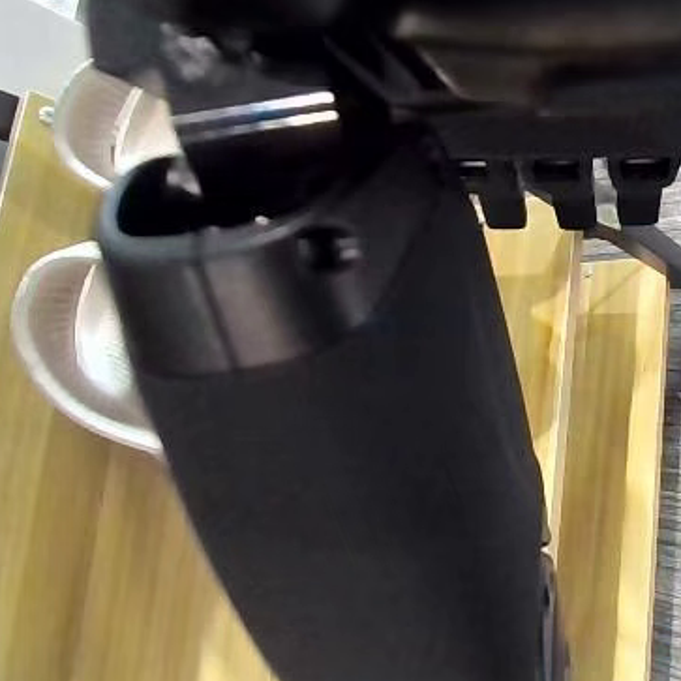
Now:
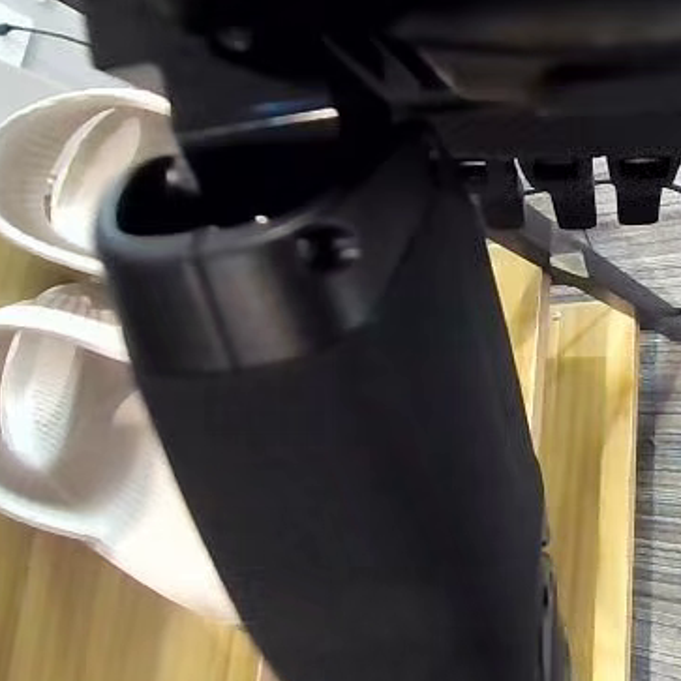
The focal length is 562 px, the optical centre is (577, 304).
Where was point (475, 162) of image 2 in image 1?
on the gripper
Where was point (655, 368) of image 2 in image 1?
out of view
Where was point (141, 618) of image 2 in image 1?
hidden
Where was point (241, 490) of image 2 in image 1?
on the gripper
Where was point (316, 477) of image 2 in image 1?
on the gripper
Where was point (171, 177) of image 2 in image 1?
on the gripper
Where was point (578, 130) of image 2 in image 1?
on the gripper
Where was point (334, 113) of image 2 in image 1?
on the gripper
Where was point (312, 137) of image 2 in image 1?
on the gripper
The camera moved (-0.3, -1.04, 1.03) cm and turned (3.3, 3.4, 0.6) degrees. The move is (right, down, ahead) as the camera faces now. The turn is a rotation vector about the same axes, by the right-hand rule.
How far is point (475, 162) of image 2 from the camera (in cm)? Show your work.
In image 1: it moves with the camera, so can't triangulate
Estimated depth ≈ 7.4 cm
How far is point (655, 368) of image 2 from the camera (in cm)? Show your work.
In image 1: out of view, so can't triangulate
Estimated depth ≈ 61.8 cm
